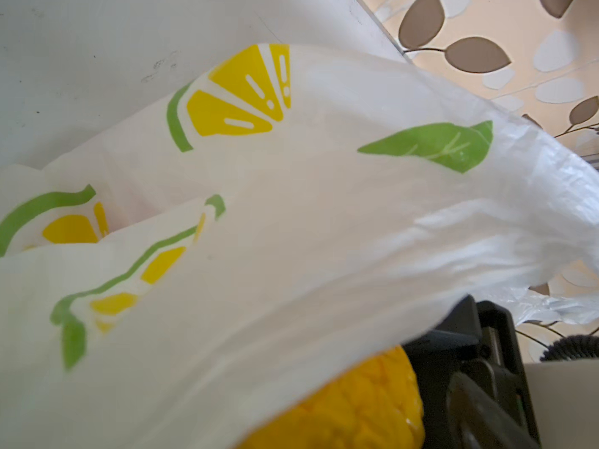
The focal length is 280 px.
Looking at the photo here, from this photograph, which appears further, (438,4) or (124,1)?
(438,4)

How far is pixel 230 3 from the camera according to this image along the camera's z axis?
305mm

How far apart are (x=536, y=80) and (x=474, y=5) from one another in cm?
20.0

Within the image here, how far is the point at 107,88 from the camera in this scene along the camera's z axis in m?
0.243

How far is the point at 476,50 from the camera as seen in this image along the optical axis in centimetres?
46.4

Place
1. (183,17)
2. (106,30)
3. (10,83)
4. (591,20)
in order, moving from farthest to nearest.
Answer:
(591,20) > (183,17) > (106,30) > (10,83)

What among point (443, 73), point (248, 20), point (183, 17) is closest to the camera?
point (183, 17)

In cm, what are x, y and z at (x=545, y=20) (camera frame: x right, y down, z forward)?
(37.0, -28.7, 38.8)

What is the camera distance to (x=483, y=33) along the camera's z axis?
0.435 m

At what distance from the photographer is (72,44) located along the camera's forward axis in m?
0.233

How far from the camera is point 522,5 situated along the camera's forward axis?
1.253 feet

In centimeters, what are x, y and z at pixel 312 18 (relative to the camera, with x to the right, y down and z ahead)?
(1.9, -24.6, 36.7)

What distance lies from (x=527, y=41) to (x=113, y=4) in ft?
1.833

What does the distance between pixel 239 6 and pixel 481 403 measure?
1.213 ft

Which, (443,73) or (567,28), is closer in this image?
(567,28)

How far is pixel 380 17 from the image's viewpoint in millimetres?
463

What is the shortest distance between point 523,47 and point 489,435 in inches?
23.20

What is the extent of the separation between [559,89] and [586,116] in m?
0.112

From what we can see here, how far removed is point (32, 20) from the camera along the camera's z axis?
22.2cm

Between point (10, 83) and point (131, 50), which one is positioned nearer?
point (10, 83)

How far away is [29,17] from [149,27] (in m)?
0.074

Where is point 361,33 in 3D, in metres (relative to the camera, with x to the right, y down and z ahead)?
(0.095, -0.266, 0.418)

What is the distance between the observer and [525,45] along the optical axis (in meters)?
0.430
